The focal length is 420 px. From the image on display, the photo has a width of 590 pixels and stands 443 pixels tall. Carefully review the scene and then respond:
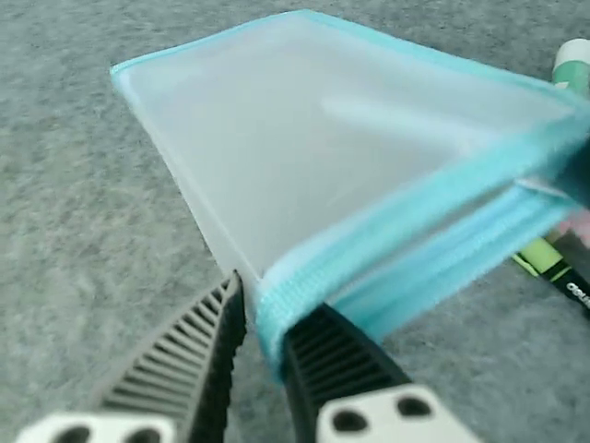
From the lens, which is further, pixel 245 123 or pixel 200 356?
pixel 245 123

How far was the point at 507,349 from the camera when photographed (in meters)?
0.16

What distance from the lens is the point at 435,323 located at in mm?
158

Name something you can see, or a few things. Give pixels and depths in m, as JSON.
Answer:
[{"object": "green marker", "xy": [544, 263], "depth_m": 0.171}]

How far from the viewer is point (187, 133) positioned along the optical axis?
0.20 metres

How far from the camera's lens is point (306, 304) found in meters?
0.10

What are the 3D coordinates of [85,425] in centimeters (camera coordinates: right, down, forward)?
(-3.4, 3.4, 7.0)

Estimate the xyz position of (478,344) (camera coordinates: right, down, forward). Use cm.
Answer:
(7.1, 4.6, 15.6)

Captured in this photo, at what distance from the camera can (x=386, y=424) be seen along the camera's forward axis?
65mm

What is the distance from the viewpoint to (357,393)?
7.3 centimetres

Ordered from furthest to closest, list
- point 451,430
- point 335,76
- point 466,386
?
point 335,76
point 466,386
point 451,430

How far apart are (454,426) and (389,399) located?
11 millimetres

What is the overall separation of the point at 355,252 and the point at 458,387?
8.3cm

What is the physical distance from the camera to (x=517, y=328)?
15.9 cm

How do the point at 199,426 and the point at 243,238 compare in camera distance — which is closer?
the point at 199,426

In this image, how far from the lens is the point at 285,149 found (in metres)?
0.19

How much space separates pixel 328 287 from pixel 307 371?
0.02 metres

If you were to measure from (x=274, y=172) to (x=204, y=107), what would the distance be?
0.06 meters
